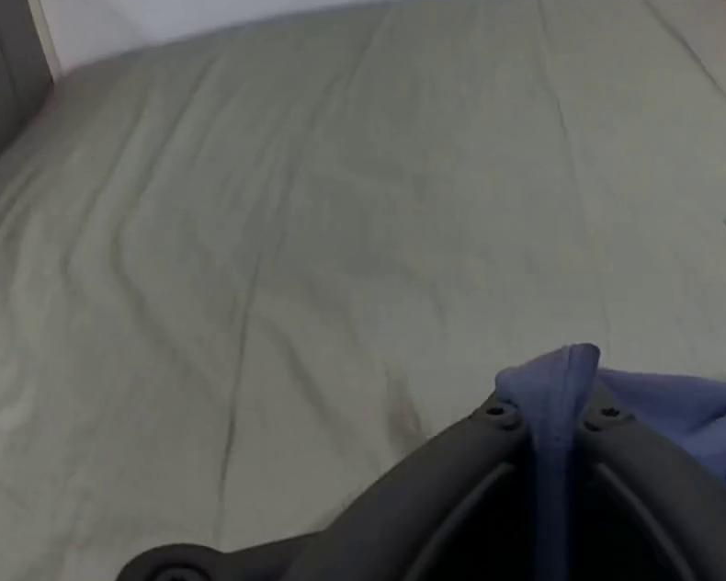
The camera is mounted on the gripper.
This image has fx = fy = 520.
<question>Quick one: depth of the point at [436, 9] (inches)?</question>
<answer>32 in</answer>
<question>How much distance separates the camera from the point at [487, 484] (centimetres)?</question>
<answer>8 cm</answer>
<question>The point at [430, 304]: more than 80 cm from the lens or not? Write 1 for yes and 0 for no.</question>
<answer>0</answer>
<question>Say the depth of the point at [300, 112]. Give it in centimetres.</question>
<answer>62 cm</answer>
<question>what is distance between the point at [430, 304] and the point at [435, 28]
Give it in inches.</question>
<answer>22 in</answer>
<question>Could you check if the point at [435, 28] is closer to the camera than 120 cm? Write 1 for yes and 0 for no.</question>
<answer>1</answer>
